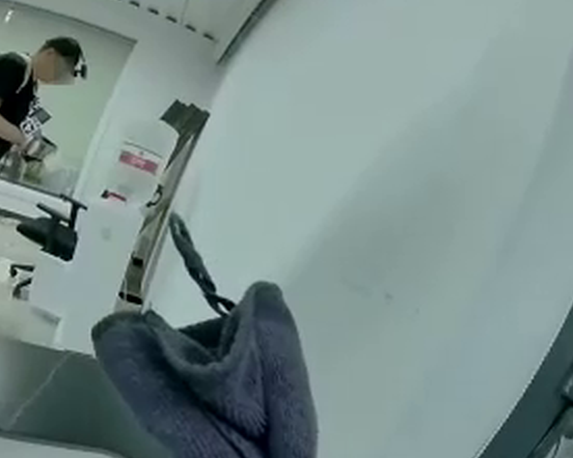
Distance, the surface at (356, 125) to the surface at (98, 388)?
Approx. 53.1cm.

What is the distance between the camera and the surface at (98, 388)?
Approx. 34.5cm.

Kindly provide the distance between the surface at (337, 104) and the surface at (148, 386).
Approx. 58.1cm.

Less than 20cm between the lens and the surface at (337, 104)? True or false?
False.

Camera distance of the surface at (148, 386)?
Approx. 7.8cm.

